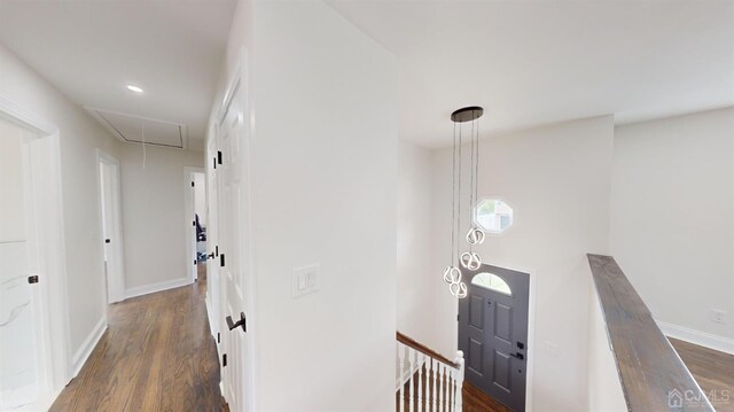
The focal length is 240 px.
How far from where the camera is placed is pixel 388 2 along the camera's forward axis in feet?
3.37

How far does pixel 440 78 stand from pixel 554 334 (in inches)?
119

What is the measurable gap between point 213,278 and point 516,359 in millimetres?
3755

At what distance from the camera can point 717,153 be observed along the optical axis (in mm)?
2309

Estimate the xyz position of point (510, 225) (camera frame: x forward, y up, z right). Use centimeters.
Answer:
(301, -25, 184)

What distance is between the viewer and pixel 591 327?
2.35 meters

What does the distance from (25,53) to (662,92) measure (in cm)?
454

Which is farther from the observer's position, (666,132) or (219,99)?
(666,132)

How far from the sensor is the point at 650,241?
265cm

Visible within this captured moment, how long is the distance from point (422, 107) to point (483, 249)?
2161 millimetres

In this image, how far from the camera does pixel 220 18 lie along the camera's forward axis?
118 cm

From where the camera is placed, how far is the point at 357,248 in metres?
1.19

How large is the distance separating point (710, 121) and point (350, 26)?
366 cm

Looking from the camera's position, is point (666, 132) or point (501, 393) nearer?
point (666, 132)

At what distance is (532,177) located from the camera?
9.27 ft

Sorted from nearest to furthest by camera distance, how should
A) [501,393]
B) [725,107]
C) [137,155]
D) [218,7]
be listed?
1. [218,7]
2. [725,107]
3. [501,393]
4. [137,155]

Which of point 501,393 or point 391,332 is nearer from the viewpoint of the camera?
point 391,332

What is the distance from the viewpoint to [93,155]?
262 cm

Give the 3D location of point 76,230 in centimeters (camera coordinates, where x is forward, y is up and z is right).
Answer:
(220, -23, -272)

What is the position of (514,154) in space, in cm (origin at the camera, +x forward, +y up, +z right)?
(296, 65, 185)

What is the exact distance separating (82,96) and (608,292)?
173 inches

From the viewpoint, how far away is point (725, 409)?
1589 millimetres

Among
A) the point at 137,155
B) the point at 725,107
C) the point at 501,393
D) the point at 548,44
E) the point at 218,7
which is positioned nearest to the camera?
the point at 218,7
